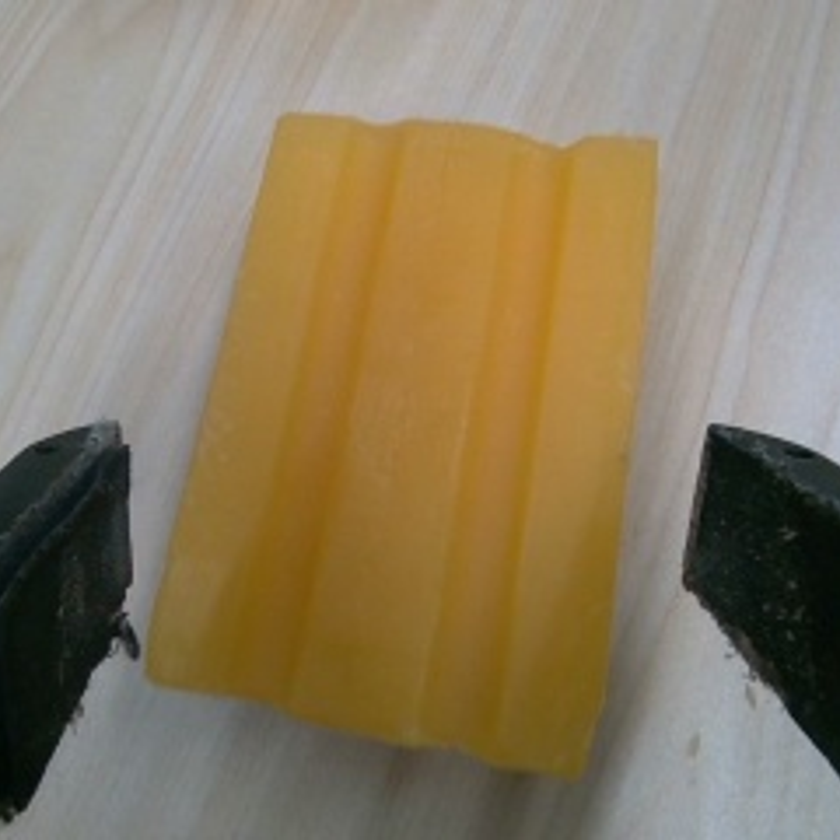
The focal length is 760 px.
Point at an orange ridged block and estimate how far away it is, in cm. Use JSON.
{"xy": [386, 596], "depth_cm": 11.7}
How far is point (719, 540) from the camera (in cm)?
9.1
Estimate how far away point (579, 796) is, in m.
0.13
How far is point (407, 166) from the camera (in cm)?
13.5
